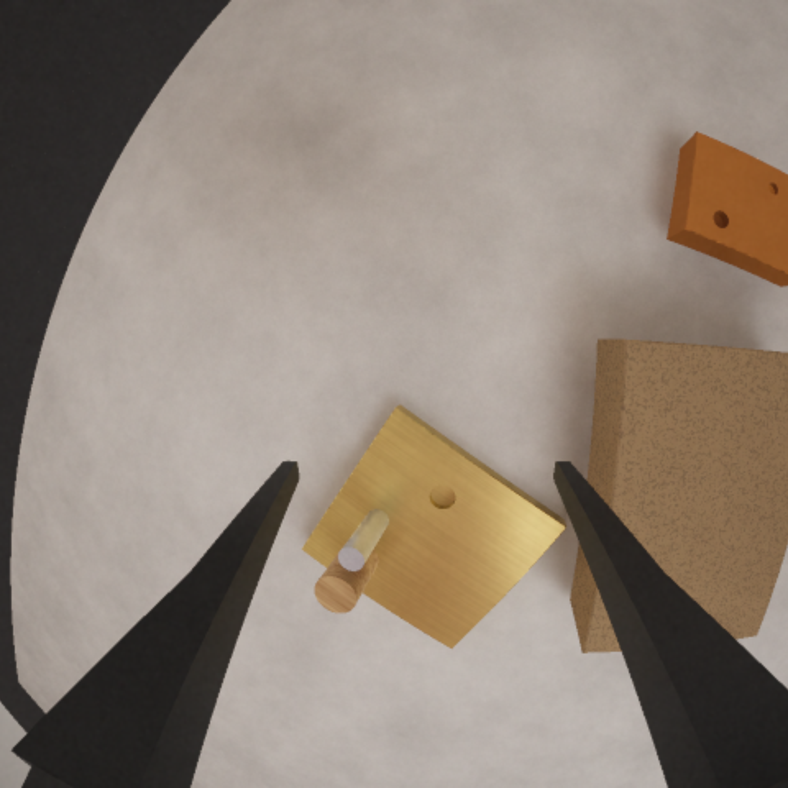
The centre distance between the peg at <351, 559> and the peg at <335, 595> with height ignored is 2.5 cm.
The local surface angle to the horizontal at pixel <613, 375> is 90 degrees.
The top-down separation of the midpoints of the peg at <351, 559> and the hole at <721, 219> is 21.1 cm.
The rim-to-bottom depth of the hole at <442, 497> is 0.5 cm.
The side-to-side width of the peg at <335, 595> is 2.0 cm.
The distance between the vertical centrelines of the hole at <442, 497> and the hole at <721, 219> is 17.9 cm.
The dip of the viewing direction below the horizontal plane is 75 degrees.
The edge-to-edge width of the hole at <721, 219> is 0.8 cm.
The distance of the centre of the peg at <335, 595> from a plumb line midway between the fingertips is 8.7 cm.
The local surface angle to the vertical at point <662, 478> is 90 degrees.
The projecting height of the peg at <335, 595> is 3.7 cm.
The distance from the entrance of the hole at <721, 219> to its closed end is 0.6 cm.
